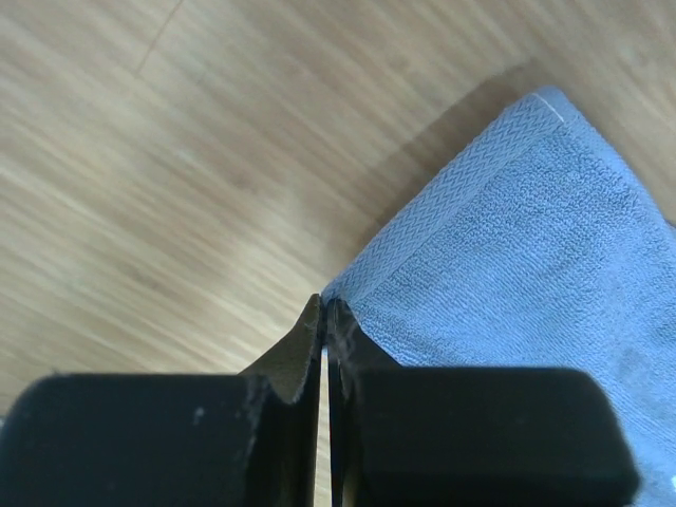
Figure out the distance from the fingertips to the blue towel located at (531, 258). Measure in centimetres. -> 8.2 cm.
